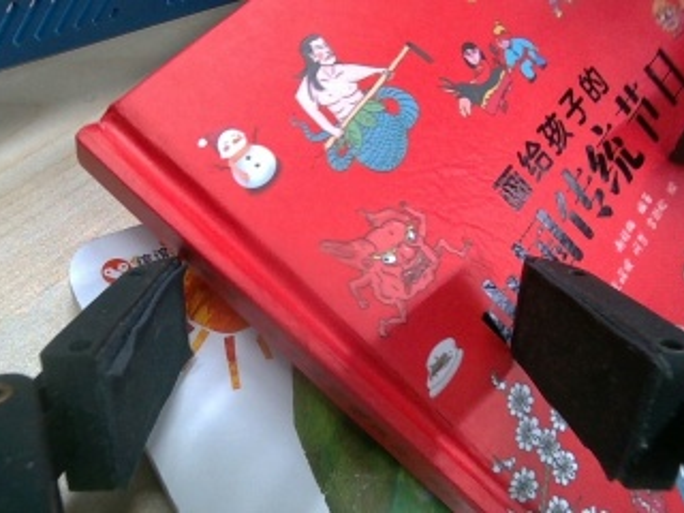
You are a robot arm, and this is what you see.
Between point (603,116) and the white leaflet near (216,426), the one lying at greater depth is point (603,116).
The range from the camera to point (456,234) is 3.8 inches.
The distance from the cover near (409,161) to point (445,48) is 1.1 inches.
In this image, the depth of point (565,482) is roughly 3.7 inches.
